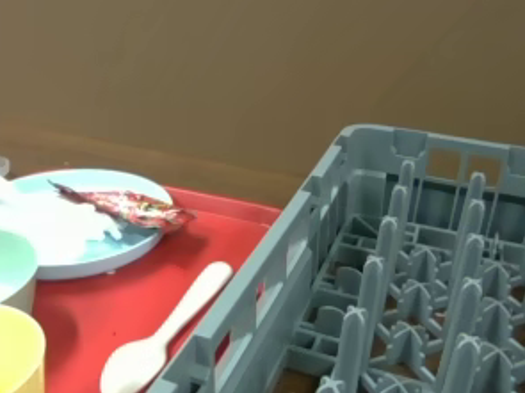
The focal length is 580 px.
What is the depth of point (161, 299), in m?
0.43
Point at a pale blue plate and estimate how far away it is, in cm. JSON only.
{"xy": [109, 253], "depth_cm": 47.4}
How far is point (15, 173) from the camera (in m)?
0.64
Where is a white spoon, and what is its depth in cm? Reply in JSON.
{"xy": [137, 360], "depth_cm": 36.3}
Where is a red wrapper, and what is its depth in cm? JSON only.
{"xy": [141, 210], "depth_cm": 50.3}
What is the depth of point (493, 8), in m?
0.53
